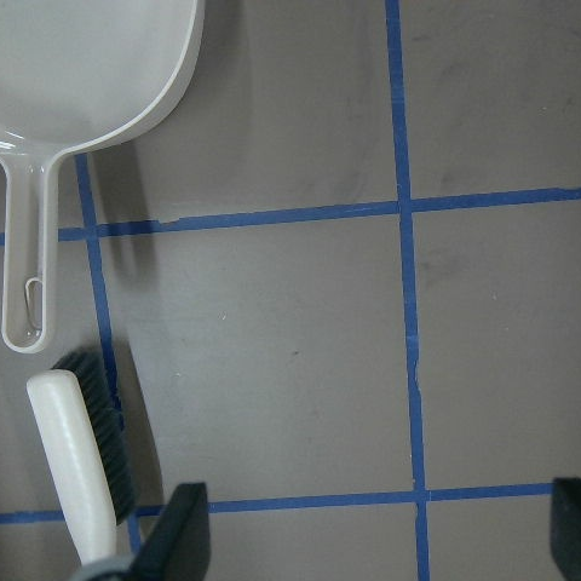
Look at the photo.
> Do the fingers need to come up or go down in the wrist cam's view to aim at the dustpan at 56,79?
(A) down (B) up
B
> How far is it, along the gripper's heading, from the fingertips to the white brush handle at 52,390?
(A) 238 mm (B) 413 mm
A
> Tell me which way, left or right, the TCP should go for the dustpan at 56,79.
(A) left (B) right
A
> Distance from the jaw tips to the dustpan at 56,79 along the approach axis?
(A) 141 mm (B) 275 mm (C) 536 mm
B
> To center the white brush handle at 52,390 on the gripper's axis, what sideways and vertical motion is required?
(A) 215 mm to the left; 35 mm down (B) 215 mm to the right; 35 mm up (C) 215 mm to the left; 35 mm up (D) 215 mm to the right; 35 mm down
A
